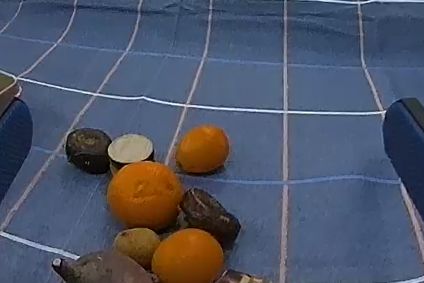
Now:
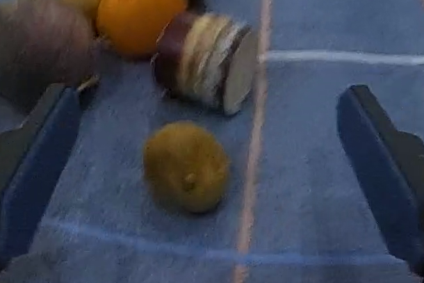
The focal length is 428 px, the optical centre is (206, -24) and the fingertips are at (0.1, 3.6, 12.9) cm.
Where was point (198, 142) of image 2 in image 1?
out of view
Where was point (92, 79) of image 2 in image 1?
out of view
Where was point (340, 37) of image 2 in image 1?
[342, 270]
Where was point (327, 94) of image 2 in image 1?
out of view
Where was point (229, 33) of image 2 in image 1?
out of view
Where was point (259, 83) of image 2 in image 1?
out of view
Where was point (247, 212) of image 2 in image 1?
out of view
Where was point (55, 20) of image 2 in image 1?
out of view
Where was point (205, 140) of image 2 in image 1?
out of view
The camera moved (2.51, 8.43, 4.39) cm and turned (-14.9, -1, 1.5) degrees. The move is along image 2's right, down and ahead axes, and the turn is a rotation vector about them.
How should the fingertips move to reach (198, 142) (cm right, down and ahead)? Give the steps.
Match in image 1: out of view, so can't triangulate
Estimated depth ≈ 12.0 cm
Right of the camera ≈ -0.2 cm
Down from the camera ≈ 4.9 cm
From the fingertips = (right, down, depth) − fingertips = (-0.2, 4.9, 12.0) − (0.1, 3.6, 12.9) = (-0.3, 1.3, -0.9) cm
Between the fingers? yes
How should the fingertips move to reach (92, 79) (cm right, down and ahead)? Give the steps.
Match in image 1: out of view, so can't triangulate
Estimated depth ≈ 16.3 cm
Right of the camera ≈ -4.6 cm
Down from the camera ≈ 4.1 cm
From the fingertips = (right, down, depth) − fingertips = (-4.6, 4.1, 16.3) − (0.1, 3.6, 12.9) = (-4.7, 0.5, 3.4) cm
Between the fingers? no
